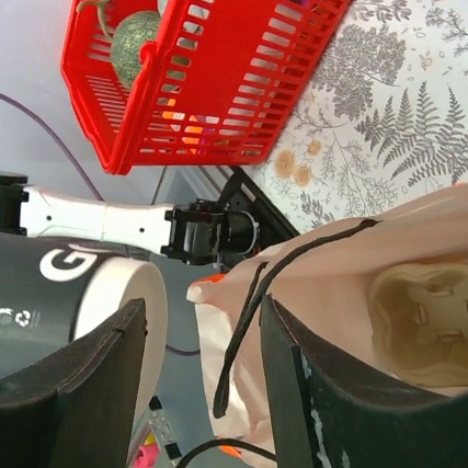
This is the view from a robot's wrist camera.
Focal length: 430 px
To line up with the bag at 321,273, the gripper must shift right.
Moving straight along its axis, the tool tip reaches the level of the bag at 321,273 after 140 mm.
